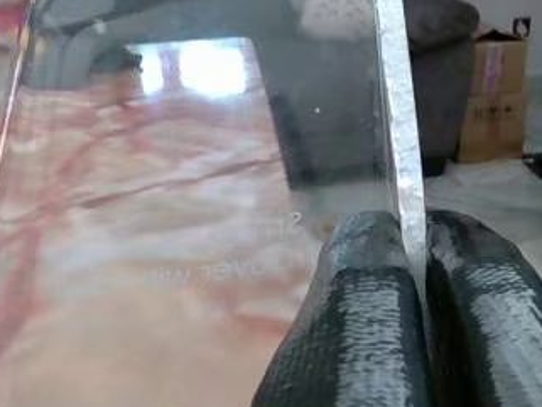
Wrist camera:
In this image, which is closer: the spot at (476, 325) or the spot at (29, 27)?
The spot at (476, 325).
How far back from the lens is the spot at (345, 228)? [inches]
3.3 in.
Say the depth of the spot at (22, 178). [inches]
6.5 in.
